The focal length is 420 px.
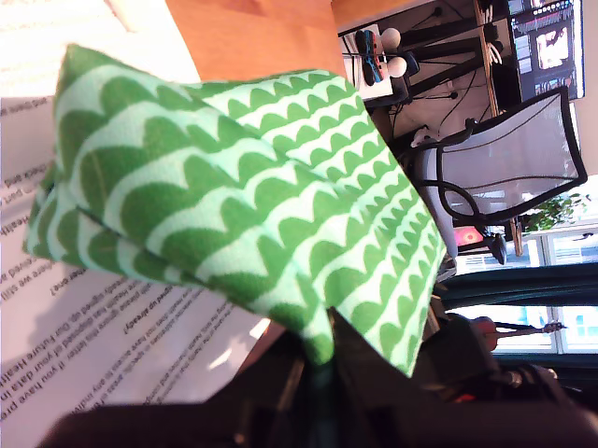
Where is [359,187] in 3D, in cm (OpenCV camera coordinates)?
(2.8, -2.2, 21.8)

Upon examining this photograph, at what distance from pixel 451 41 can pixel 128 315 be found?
294.7cm

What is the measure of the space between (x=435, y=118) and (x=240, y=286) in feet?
9.804

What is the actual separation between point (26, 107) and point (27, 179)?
2.6 centimetres

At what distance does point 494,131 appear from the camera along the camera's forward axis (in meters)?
1.482

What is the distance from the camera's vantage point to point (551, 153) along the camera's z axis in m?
1.424

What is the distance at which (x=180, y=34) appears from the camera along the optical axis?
0.224m

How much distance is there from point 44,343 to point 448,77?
2.982 m

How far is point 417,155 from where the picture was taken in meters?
1.632

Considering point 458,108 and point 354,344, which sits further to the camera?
point 458,108

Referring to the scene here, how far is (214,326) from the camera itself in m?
0.218

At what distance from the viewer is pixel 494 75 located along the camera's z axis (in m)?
2.651

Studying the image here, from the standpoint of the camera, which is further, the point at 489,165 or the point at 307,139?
the point at 489,165

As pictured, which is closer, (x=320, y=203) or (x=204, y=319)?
(x=320, y=203)

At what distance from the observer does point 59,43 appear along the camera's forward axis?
6.39 inches

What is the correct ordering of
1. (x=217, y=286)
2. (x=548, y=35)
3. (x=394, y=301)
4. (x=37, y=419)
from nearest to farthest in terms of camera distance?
1. (x=217, y=286)
2. (x=37, y=419)
3. (x=394, y=301)
4. (x=548, y=35)

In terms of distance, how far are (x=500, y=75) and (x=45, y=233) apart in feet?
9.787

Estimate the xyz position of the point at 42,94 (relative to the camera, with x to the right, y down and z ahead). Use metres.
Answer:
(-0.095, -0.049, 0.154)

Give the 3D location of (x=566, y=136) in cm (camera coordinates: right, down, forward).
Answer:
(85.7, -30.4, 139.3)

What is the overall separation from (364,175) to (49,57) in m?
0.148

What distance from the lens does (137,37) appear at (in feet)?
0.648

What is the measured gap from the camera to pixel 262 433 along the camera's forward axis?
6.6 cm

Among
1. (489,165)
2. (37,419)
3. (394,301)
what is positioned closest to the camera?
(37,419)
